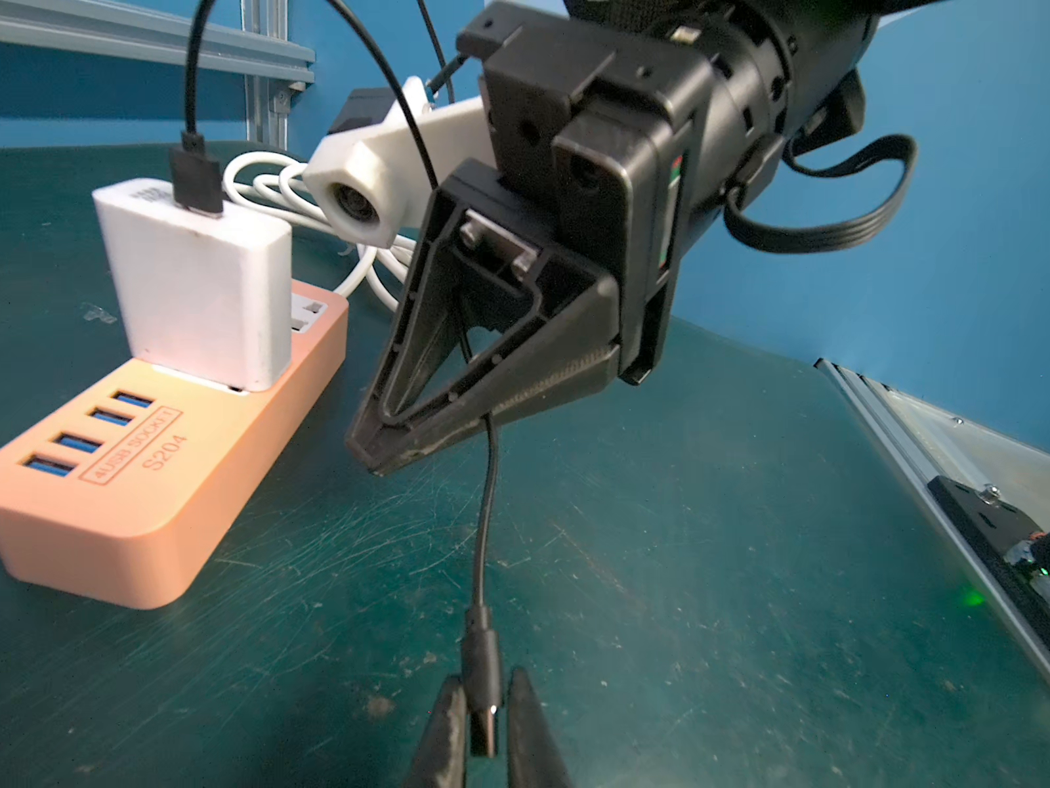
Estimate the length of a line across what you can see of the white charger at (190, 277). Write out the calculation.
Real size ≈ 5.1 cm
Edges: (164, 366), (209, 215)
Apparent size = √((209 − 164)² + (366 − 215)²) = 158 px
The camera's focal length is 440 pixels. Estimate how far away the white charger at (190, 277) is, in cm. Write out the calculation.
Distance from the camera = focal length × real size ÷ apparent size = 440 × 5.1 ÷ 158 = 14.2 cm
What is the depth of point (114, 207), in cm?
12.2
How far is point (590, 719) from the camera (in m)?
0.136
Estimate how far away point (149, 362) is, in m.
0.148
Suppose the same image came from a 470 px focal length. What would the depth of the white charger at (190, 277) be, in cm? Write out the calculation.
Distance from the camera = focal length × real size ÷ apparent size = 470 × 5.1 ÷ 158 = 15.2 cm
